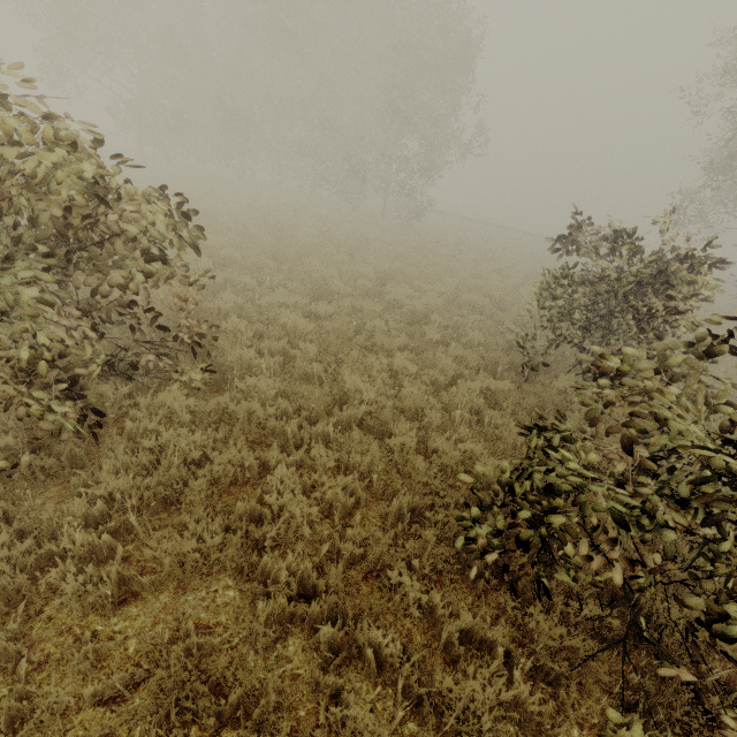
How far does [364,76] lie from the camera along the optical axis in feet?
72.6

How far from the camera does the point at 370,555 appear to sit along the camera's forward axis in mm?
3365

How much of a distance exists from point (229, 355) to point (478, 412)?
4336 millimetres

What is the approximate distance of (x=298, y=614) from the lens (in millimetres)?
3078

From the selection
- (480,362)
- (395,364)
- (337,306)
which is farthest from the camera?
(337,306)

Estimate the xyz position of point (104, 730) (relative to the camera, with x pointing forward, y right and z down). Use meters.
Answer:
(2.26, -1.62, 2.22)

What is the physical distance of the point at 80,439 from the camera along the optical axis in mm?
4145

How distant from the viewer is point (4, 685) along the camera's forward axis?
8.27 ft

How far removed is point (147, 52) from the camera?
22.0 meters

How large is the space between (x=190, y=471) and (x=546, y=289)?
658 centimetres

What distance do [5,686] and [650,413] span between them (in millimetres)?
4929

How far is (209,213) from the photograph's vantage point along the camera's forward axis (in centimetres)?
1502

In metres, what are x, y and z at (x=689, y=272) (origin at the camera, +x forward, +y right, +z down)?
(6.02, 5.24, -1.57)

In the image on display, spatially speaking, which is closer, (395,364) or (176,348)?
(176,348)

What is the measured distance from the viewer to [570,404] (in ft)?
24.6

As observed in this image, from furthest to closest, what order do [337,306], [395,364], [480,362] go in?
[337,306], [480,362], [395,364]

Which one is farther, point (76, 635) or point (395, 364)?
point (395, 364)

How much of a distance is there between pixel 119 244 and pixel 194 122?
27.4 m

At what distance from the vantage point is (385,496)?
458 cm

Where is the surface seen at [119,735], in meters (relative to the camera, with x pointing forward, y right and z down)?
(2.43, -1.64, 2.41)

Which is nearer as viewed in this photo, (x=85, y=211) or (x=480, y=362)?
(x=85, y=211)

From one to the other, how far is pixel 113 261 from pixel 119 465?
2102 millimetres

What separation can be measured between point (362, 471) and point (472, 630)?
6.83 feet
